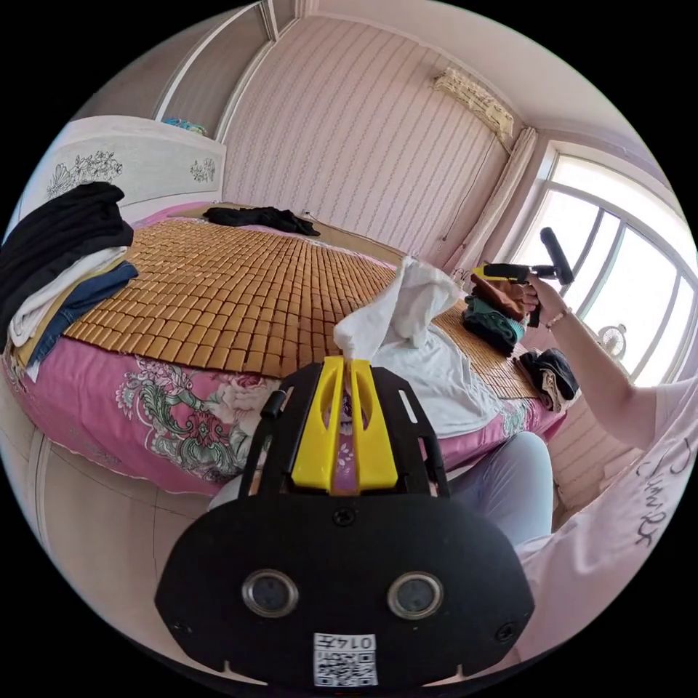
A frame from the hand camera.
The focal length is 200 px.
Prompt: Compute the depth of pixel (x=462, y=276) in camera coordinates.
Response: 92.7 inches.

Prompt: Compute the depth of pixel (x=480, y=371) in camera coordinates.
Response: 26.6 inches.

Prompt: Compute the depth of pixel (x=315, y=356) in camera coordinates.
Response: 17.2 inches.

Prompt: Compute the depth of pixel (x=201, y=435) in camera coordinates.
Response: 9.8 inches.

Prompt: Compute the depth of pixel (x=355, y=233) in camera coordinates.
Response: 83.5 inches.

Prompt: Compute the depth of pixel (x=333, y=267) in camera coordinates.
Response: 37.0 inches.

